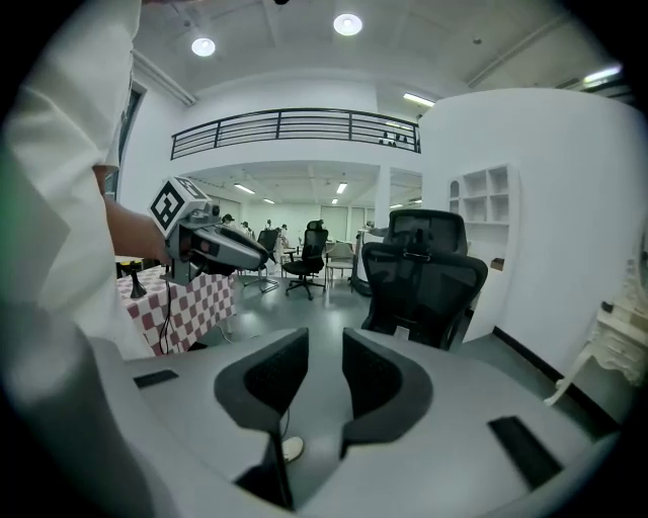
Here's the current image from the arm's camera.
**What is the range offset of the spot at pixel (347, 143) behind the spot at pixel (228, 326) in m? Just the number.**
1.27

**What distance is the spot at pixel (232, 249) from the camera at in m? Just the number.**
0.18

**Is the separation between the spot at pixel (239, 140) and the camera under 1 meter?**
Nope.

**Range to the spot at pixel (254, 146) in m? Just the number.**
2.50

**Can you tell how far the spot at pixel (328, 142) is from the camera in m? Just the number.**
2.49

**For the log: distance between the spot at pixel (285, 122) and the spot at pixel (347, 143) in m? Just the number.**
1.37

**How distant is the spot at pixel (232, 249) from the spot at pixel (239, 140) in m? Just the number.**
3.79

